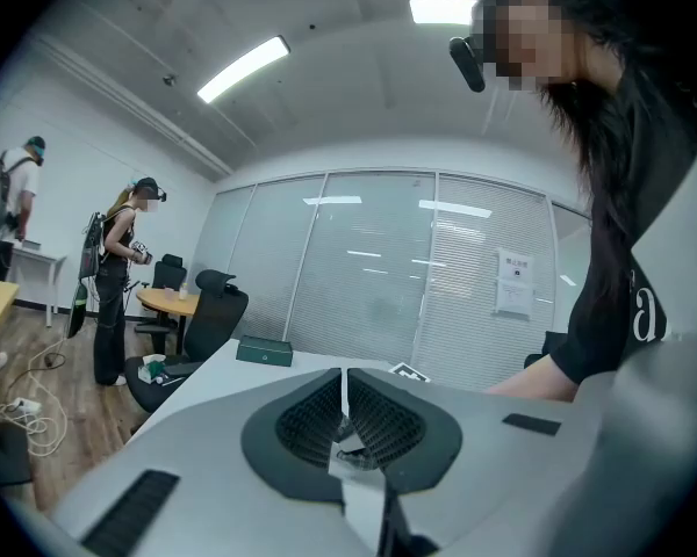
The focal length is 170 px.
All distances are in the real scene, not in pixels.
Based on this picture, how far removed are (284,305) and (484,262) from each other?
1.684m

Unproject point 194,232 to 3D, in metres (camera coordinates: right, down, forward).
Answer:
(-2.359, -0.730, 2.130)

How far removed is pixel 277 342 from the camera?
2.557 feet

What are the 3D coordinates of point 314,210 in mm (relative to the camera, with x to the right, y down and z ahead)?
(-331, -667, 1638)

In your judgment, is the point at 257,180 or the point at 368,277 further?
the point at 257,180

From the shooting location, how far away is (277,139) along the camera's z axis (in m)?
2.075

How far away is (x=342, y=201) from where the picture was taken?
1572 millimetres

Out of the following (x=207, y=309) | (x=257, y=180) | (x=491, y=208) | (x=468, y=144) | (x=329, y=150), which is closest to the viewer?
(x=207, y=309)

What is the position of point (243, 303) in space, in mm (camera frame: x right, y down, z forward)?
(-601, 141, 905)

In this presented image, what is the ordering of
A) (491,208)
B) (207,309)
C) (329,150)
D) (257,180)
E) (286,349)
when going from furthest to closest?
(257,180) → (329,150) → (491,208) → (207,309) → (286,349)

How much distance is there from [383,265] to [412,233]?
1.129ft

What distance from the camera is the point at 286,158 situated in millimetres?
1928

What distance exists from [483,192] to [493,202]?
0.121 m

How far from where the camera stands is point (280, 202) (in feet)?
5.902

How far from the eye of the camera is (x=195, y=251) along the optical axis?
7.039ft

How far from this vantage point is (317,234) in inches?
61.70

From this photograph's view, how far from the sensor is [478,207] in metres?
1.211

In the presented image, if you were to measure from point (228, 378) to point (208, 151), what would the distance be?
9.729ft

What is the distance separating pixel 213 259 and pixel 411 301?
7.851 ft

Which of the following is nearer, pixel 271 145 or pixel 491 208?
pixel 491 208

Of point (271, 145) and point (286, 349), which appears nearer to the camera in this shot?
point (286, 349)

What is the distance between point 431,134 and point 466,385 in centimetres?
229.8

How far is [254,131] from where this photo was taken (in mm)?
2112
